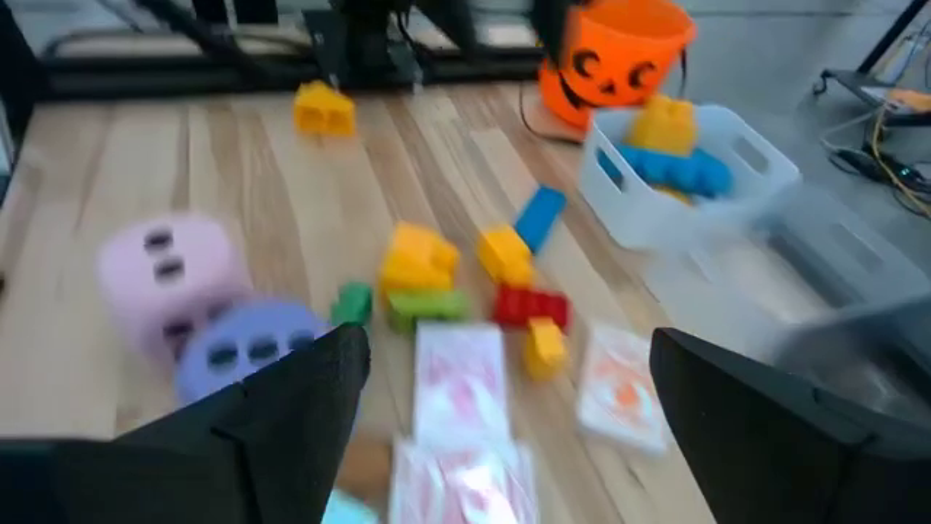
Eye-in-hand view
Along the gripper's pointing direction, the red block at [521, 303] lies ahead of the fingertips by 26.0 centimetres.
Measured against the claw, the die at [172, 274] lies left.
The jaws are nearer to one of the pink-and-white card at [460, 387] and the blue block at [534, 223], namely the pink-and-white card.
Depth-wise, along the approach, the die at [172, 274] lies in front of the fingers by 17.5 centimetres.
To be in line with the red block at [521, 303], the fingertips should slide 3.5 centimetres to the right.
